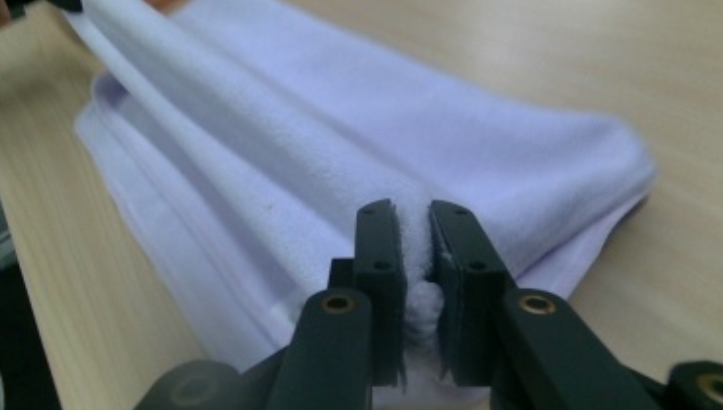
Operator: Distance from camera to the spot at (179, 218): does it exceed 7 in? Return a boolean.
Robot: True
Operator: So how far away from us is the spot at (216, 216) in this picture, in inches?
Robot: About 9.0 in.
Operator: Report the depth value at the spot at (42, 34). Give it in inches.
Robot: About 18.7 in.
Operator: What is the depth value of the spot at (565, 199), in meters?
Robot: About 0.164 m.
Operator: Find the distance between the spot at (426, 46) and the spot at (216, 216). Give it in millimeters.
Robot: About 185 mm.
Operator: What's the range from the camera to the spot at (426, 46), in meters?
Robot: About 0.300 m.
